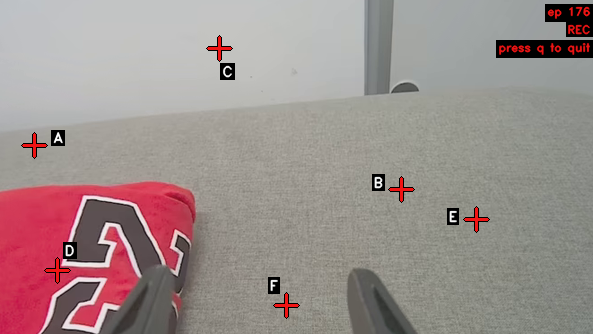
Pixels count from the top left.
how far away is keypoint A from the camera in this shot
The depth is 0.438 m.
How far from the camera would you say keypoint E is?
It's roughly 0.297 m from the lens.
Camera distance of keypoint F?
0.251 m, roughly.
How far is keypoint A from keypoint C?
It's about 0.303 m.
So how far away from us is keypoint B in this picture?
Keypoint B sits about 0.326 m away.
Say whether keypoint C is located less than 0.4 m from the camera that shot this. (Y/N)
N
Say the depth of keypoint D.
That's 0.221 m.
